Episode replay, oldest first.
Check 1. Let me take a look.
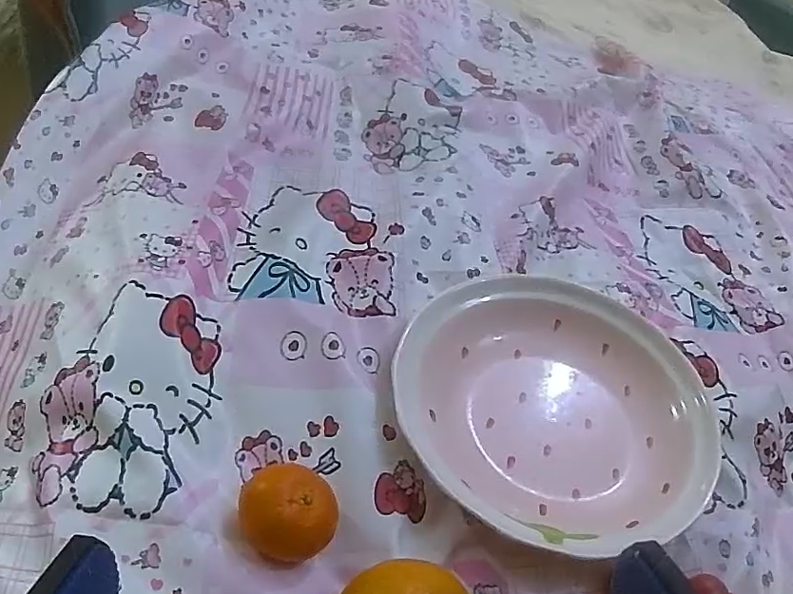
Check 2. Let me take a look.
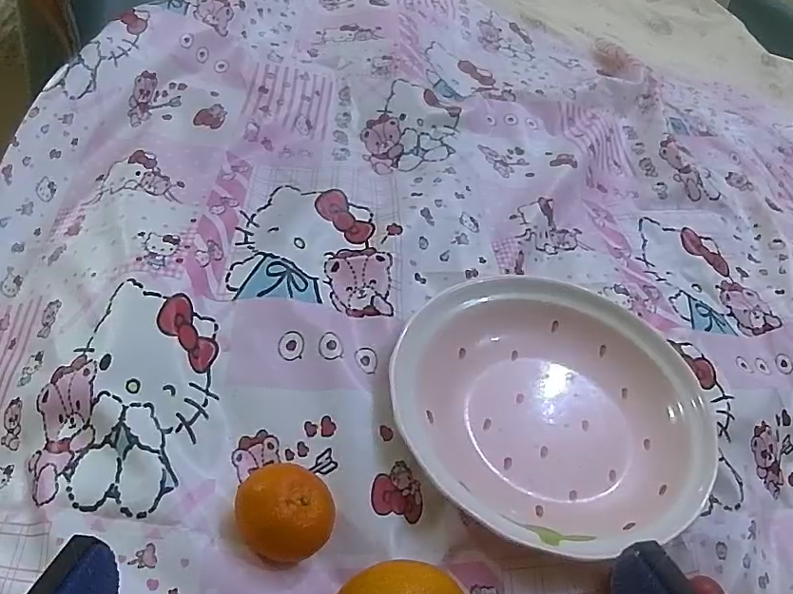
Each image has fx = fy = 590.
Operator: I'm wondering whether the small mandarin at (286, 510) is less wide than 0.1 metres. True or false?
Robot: true
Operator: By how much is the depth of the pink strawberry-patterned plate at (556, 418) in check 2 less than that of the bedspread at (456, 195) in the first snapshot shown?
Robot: 0.097 metres
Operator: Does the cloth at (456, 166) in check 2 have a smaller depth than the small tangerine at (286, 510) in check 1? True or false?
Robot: false
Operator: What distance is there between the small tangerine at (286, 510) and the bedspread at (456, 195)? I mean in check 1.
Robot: 0.293 metres
